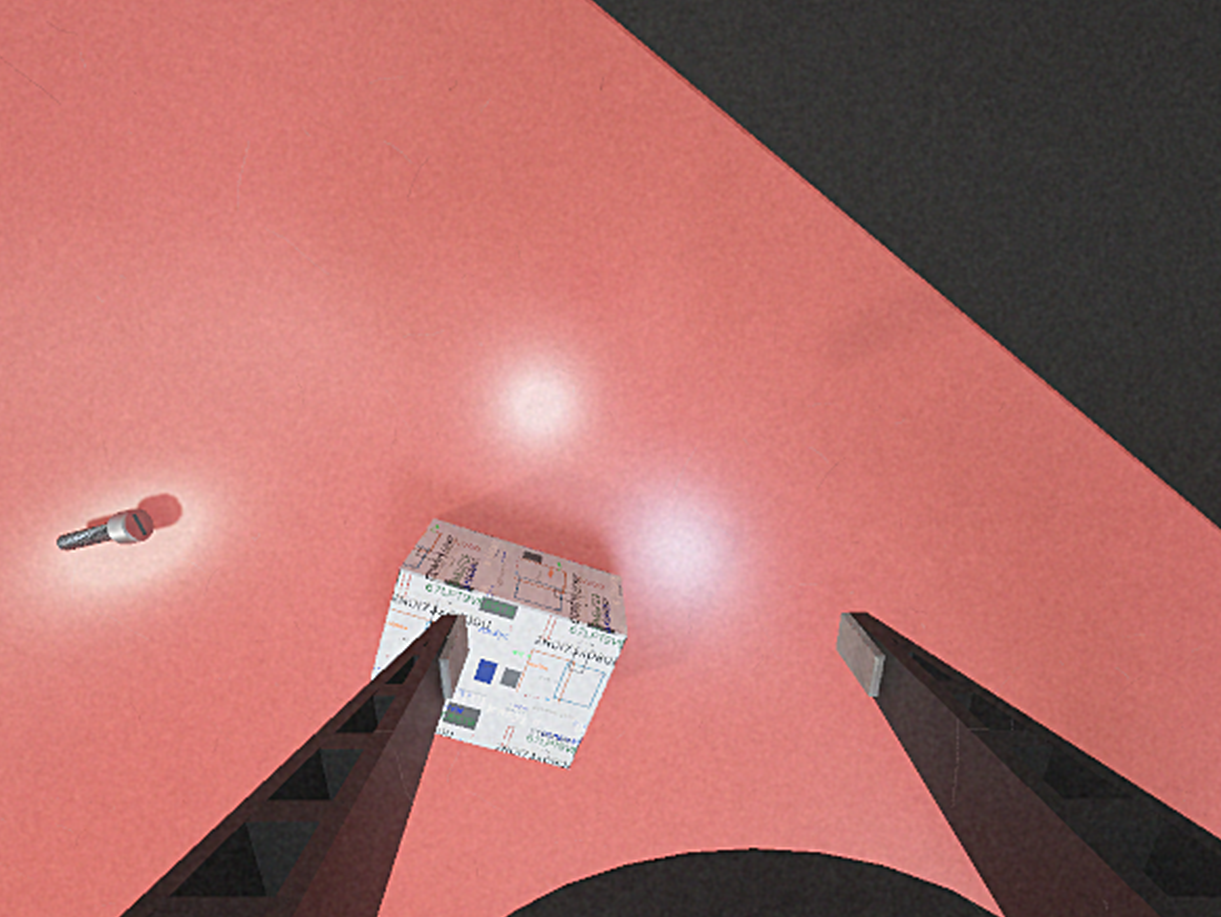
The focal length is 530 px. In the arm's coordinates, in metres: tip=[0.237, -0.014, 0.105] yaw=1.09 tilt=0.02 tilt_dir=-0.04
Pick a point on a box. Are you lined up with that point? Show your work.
Box: at (517, 638)
Spot straight below the gripper: (626, 489)
Error right in the picture ≈ -0.046 m
Error up in the picture ≈ -0.044 m
Picture right, in the arm's axes = (cos(yaw), sin(yaw)) = (cos(1.09), sin(1.09)) = (0.462, 0.887)
Picture up, in the arm's axes = (-sin(yaw), cos(yaw)) = (-0.887, 0.462)
Move = error right · picture right + error up · picture up = -0.046 · (0.462, 0.887) + (-0.044) · (-0.887, 0.462) = (0.018, -0.061) m
Goal = tip + move = (0.237, -0.014) + (0.018, -0.061) = (0.255, -0.075) m
Length of the move = √(0.018² + (-0.061)²) = 0.064 m
Lined up (within 0.02 m)? 0.064 ≥ 0.02, so no
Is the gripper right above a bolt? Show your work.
Bolt: at (118, 529)
Spot straight below the gripper: (626, 489)
Error right in the picture ≈ -0.220 m
Error up in the picture ≈ -0.010 m
Picture right, in the arm's axes = (cos(yaw), sin(yaw)) = (cos(1.09), sin(1.09)) = (0.462, 0.887)
Picture up, in the arm's axes = (-sin(yaw), cos(yaw)) = (-0.887, 0.462)
Move = error right · picture right + error up · picture up = -0.220 · (0.462, 0.887) + (-0.010) · (-0.887, 0.462) = (-0.093, -0.200) m
Goal = tip + move = (0.237, -0.014) + (-0.093, -0.200) = (0.144, -0.214) m
Length of the move = √((-0.093)² + (-0.200)²) = 0.221 m
Lined up (within 0.02 m)? 0.221 ≥ 0.02, so no
